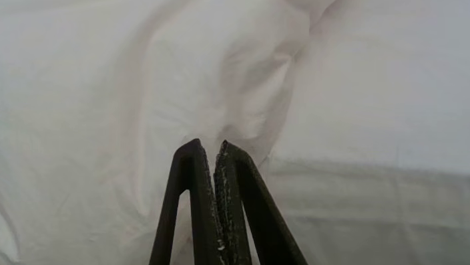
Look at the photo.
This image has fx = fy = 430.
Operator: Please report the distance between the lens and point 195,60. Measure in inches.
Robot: 13.8 in
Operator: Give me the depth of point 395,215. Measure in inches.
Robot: 16.5 in
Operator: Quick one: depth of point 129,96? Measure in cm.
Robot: 34.0 cm
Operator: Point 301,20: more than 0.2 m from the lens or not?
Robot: Yes
